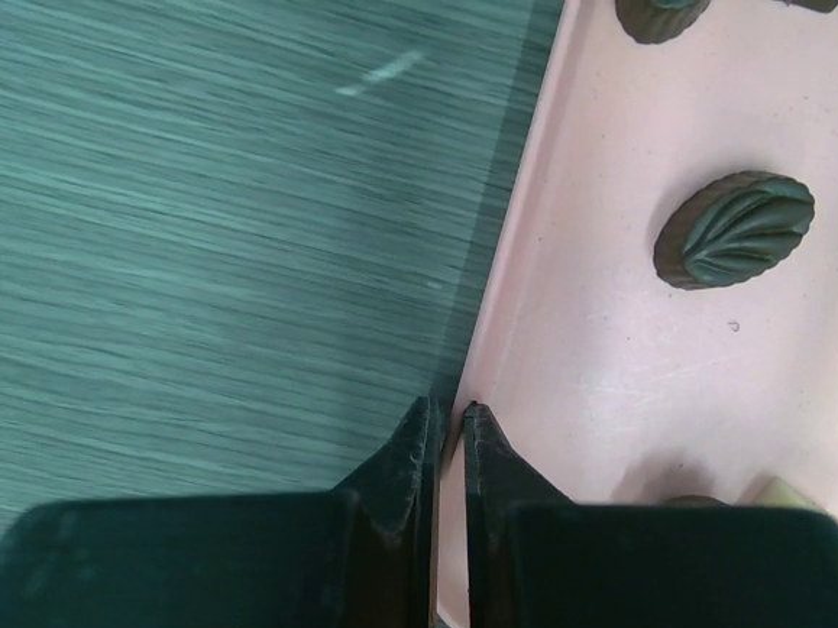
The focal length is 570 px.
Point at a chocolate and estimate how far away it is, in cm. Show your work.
Location: (744, 223)
Edges: (710, 185), (754, 275)
Size in the image = sqrt((754 - 710)^2 + (275 - 185)^2) = 100 px
Actual size: about 2.4 cm
Distance = focal length * actual size / size in the image = 570 * 2.4 / 100 = 13.7 cm
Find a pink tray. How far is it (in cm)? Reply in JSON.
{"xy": [638, 389], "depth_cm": 15.5}
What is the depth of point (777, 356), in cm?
15.4
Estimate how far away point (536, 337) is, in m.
0.151
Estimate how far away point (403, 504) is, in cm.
8.0
